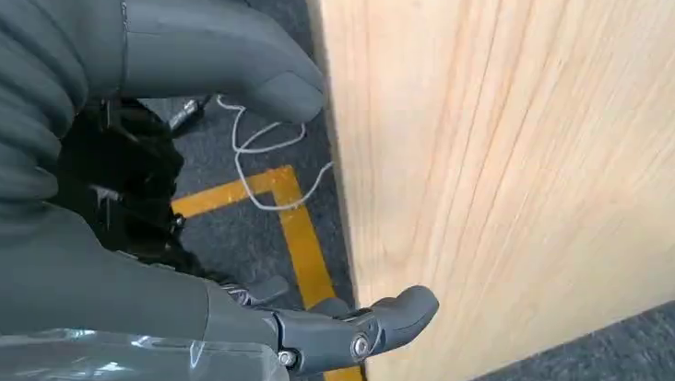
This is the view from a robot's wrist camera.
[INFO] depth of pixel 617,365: 65.6 centimeters
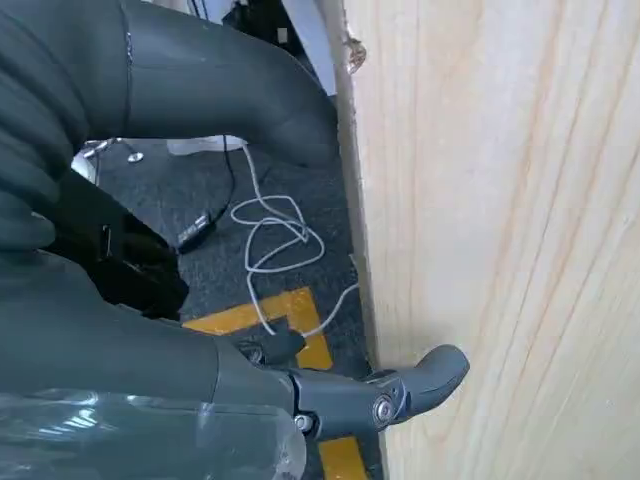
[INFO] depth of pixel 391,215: 11.7 centimeters
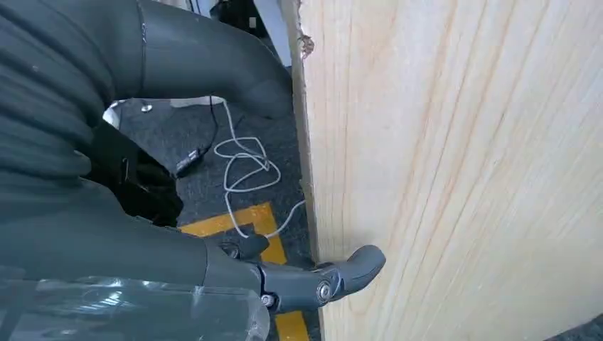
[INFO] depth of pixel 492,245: 23.2 centimeters
